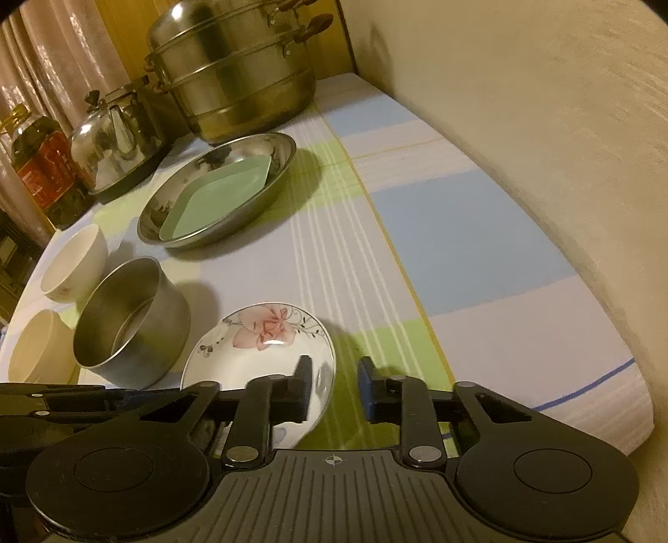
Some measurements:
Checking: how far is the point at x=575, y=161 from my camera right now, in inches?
~5.9 in
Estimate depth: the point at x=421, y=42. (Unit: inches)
~11.1 in
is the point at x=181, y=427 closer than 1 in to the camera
nope
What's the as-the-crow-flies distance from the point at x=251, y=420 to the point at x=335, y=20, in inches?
~30.7 in
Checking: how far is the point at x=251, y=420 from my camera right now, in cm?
~7.1 cm
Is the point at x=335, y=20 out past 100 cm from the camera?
nope
